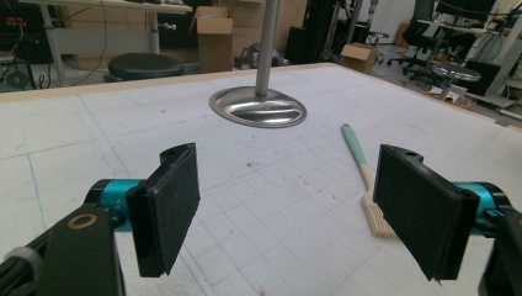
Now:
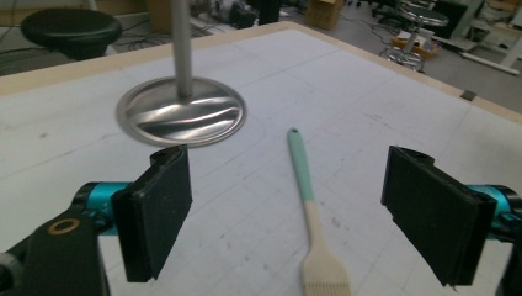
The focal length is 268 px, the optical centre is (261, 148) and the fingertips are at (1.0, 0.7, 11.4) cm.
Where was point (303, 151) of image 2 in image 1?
[355, 137]
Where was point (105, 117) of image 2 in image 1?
[202, 105]
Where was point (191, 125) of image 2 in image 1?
[266, 115]
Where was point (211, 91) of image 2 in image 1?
[279, 96]
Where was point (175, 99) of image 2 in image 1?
[254, 97]
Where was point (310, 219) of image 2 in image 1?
[365, 175]
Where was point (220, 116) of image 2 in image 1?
[287, 112]
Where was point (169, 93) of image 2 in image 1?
[249, 93]
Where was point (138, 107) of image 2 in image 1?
[227, 100]
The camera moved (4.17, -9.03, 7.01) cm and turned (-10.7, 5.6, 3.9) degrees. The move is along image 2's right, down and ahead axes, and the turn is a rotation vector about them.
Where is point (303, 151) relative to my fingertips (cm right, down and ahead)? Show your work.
Same point in image 1: (355, 137)
Lens distortion: small
Corrected for the turn = (355, 137) rotated by (10.7, -5.6, -3.9) degrees = (326, 81)
Disparity in y = 81 − 151 = -70 px
Pixels from centre = 81 − 148 = -67 px
Depth = (focal length × move down − pixels from centre × move ahead) / disparity = (268 × (-9.03) − (-67) × 7.01) / (-70) = (-2420.04 − (-469.67)) / (-70) = -1950.37 / (-70) = 27.9 cm
Right of the camera = (x − centre x) × depth / focal length = (303 − 261) × 27.9 / 268 = 4.4 cm
Down from the camera = (y − centre y) × depth / focal length = (151 − 148) × 27.9 / 268 = 0.3 cm
From the fingertips = (right, down, depth) − fingertips = (4.4, 0.3, 27.9) − (1.0, 0.7, 11.4) = (3.4, -0.4, 16.5) cm
Between the fingers? no
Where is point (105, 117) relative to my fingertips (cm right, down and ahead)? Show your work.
Same point in image 1: (202, 105)
Lens distortion: small
Corrected for the turn = (202, 105) rotated by (10.7, -5.6, -3.9) degrees = (165, 55)
Disparity in y = 55 − 117 = -62 px
Pixels from centre = 55 − 148 = -93 px
Depth = (focal length × move down − pixels from centre × move ahead) / disparity = (268 × (-9.03) − (-93) × 7.01) / (-62) = (-2420.04 − (-651.93)) / (-62) = -1768.11 / (-62) = 28.5 cm
Right of the camera = (x − centre x) × depth / focal length = (105 − 261) × 28.5 / 268 = -16.6 cm
Down from the camera = (y − centre y) × depth / focal length = (117 − 148) × 28.5 / 268 = -3.3 cm
From the fingertips = (right, down, depth) − fingertips = (-16.6, -3.3, 28.5) − (1.0, 0.7, 11.4) = (-17.6, -4.0, 17.1) cm
Between the fingers? no
